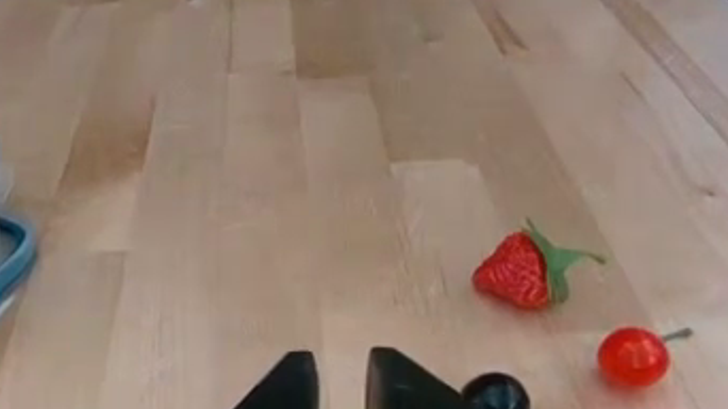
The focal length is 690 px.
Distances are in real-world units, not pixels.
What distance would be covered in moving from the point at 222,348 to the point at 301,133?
0.17m

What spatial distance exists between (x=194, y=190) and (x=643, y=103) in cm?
27.2

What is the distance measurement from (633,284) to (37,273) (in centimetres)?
27.7

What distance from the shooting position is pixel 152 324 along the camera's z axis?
0.29 metres

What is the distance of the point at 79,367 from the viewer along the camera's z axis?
273 millimetres

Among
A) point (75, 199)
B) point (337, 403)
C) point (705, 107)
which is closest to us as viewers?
point (337, 403)

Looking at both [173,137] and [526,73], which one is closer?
[173,137]

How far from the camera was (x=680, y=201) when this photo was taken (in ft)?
1.20

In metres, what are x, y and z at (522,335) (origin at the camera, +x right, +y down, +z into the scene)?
(0.065, 0.055, 0.295)

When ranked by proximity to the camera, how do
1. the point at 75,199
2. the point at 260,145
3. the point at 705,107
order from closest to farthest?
the point at 75,199, the point at 260,145, the point at 705,107

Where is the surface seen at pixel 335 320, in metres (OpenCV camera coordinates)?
(-0.013, 0.051, 0.298)

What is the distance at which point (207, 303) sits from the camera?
0.30 meters

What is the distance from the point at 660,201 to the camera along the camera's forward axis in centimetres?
36.6

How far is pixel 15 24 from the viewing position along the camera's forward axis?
530 millimetres

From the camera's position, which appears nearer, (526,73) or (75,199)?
(75,199)

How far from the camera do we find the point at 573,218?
1.164 feet

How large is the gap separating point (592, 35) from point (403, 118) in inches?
6.70

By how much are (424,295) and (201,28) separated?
1.016 ft

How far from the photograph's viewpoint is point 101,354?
0.28 meters

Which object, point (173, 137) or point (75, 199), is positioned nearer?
point (75, 199)

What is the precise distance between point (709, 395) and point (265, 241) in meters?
0.20

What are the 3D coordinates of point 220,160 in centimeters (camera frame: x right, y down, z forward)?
(-8.2, -2.5, 39.0)

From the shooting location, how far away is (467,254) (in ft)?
1.09
